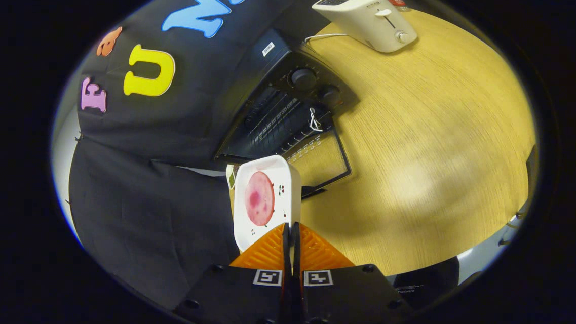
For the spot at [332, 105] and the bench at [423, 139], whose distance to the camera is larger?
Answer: the spot at [332, 105]
